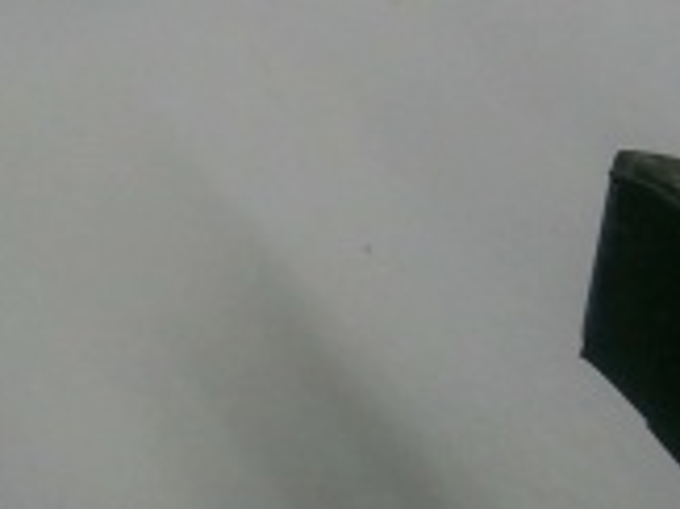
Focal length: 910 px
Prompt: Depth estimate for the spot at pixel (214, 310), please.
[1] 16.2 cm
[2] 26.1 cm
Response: 1

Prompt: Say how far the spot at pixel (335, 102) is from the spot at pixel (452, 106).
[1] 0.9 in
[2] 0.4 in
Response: 1

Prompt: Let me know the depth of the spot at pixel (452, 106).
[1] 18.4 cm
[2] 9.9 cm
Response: 1

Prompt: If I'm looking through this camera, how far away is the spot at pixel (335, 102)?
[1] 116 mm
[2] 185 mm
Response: 2

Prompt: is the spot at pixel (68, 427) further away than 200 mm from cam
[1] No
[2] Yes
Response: 1

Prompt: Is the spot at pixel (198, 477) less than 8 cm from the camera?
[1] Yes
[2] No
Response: 2

